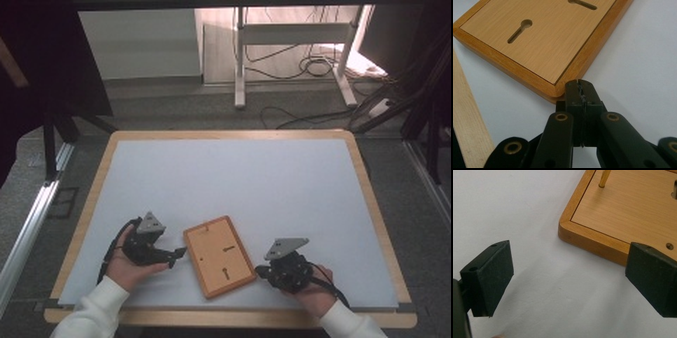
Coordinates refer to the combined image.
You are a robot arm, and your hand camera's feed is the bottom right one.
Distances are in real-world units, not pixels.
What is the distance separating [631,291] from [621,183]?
10.8cm

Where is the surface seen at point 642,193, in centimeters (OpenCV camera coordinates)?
(7.7, -6.0, 15.3)

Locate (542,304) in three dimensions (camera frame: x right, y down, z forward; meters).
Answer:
(-0.017, 0.037, 0.111)

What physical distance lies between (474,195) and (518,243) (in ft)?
0.24

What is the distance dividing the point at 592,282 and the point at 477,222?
116mm

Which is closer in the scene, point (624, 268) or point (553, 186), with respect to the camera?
point (624, 268)

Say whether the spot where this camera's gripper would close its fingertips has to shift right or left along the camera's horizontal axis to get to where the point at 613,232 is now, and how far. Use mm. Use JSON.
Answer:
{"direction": "right", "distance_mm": 40}

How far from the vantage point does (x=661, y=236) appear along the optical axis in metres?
0.13

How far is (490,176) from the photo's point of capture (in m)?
0.16

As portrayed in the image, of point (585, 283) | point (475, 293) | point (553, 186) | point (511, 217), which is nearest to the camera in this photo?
point (475, 293)

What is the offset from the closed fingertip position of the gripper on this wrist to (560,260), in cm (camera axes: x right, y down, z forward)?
(-0.5, 1.0, 1.9)

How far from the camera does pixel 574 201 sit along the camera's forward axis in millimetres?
139

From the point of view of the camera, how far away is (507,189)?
15.7 centimetres

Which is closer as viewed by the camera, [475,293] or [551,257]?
[475,293]

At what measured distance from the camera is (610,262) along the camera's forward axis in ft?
0.43

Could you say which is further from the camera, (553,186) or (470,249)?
(553,186)

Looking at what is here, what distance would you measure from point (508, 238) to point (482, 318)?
2.56 inches

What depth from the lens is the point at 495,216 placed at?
0.14m

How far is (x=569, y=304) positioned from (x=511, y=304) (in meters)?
0.04

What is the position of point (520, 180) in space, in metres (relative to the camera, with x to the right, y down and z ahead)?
(-0.049, -0.081, 0.165)

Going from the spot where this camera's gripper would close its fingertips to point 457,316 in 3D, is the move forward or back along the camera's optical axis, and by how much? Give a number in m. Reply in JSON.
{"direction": "back", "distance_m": 0.060}

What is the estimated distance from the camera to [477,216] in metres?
0.14

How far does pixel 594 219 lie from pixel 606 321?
82 millimetres

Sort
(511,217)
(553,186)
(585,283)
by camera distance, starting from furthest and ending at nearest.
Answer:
(553,186) > (511,217) > (585,283)

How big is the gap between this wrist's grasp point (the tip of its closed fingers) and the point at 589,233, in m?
0.03

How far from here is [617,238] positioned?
12.6 centimetres

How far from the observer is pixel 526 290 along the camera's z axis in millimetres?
114
